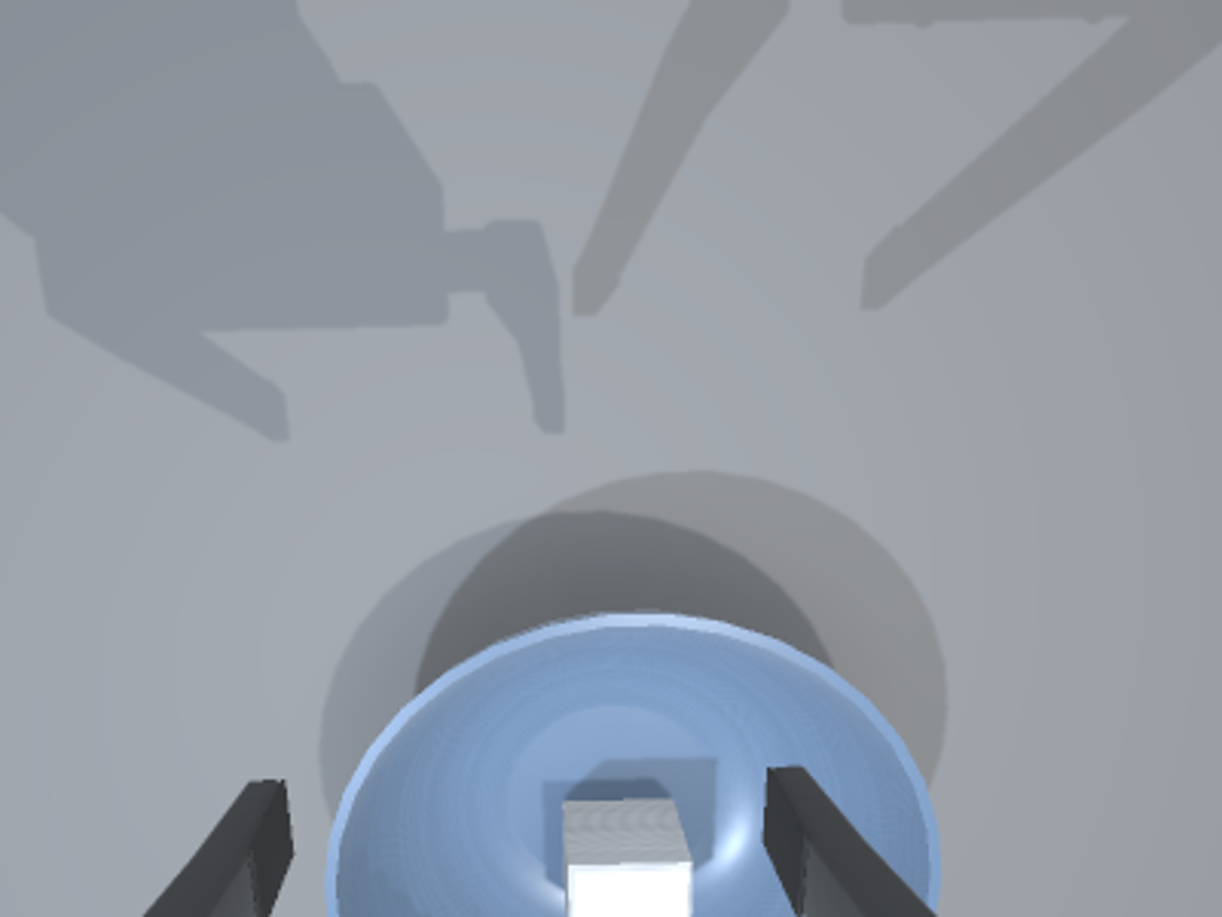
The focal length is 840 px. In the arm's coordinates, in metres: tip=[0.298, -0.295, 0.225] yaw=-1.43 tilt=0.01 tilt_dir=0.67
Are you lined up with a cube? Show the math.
Cube: pixel (627, 884)
Where the gripper would land: (522, 539)
Error right in the image: about 0.026 m
Error up in the image: about -0.092 m
Image right, in the arm's axes = (cos(yaw), sin(yaw)) = (cos(-1.43), sin(-1.43)) = (0.140, -0.990)
Image up, in the arm's axes = (-sin(yaw), cos(yaw)) = (0.990, 0.140)
Move = error right * image right + error up * image up = 0.026 * (0.140, -0.990) + (-0.092) * (0.990, 0.140) = (-0.087, -0.039) m
Goal = tip + move = (0.298, -0.295) + (-0.087, -0.039) = (0.211, -0.334) m
Distance to move = sqrt((-0.087)^2 + (-0.039)^2) = 0.095 m
Lined up (within 0.02 m)? 0.095 >= 0.02, so no
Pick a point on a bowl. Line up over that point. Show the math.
Bowl: pixel (490, 863)
Where the gripper would land: (522, 539)
Error right in the image: about -0.014 m
Error up in the image: about -0.108 m
Image right, in the arm's axes = (cos(yaw), sin(yaw)) = (cos(-1.43), sin(-1.43)) = (0.140, -0.990)
Image up, in the arm's axes = (-sin(yaw), cos(yaw)) = (0.990, 0.140)
Move = error right * image right + error up * image up = -0.014 * (0.140, -0.990) + (-0.108) * (0.990, 0.140) = (-0.109, -0.001) m
Goal = tip + move = (0.298, -0.295) + (-0.109, -0.001) = (0.189, -0.296) m
Distance to move = sqrt((-0.109)^2 + (-0.001)^2) = 0.109 m
Lined up before the move (within 0.02 m)? 0.109 >= 0.02, so no
